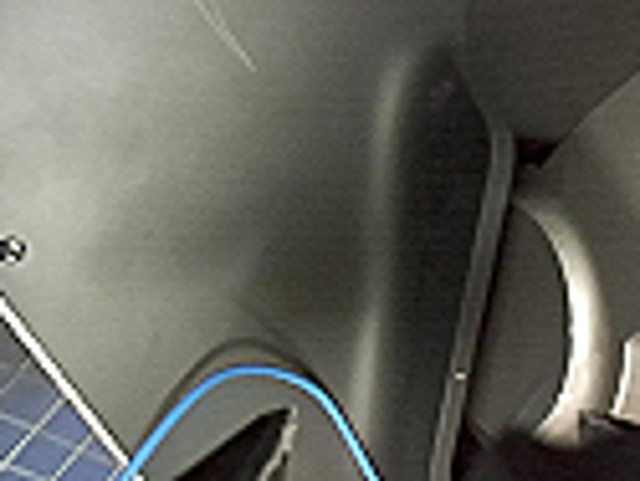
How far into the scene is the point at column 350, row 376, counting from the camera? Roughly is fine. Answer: Approximately 8 inches.
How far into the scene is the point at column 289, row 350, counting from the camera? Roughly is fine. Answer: Approximately 8 inches.
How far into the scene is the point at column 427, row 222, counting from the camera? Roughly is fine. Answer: Approximately 7 inches.
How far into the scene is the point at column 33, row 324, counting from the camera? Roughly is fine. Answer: Approximately 7 inches.
